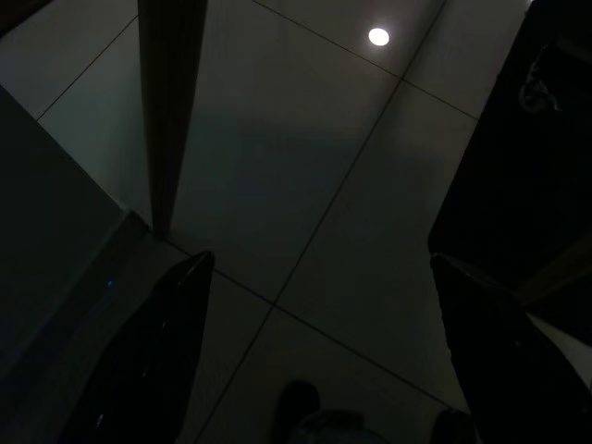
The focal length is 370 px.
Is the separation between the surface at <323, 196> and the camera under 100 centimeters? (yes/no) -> Yes
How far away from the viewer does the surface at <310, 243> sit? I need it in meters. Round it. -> 0.71 meters
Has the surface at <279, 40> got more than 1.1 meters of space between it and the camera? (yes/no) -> No
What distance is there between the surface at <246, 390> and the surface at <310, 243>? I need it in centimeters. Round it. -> 28 centimeters
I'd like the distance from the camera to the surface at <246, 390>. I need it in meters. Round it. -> 0.61 meters
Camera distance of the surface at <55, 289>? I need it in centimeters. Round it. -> 54 centimeters
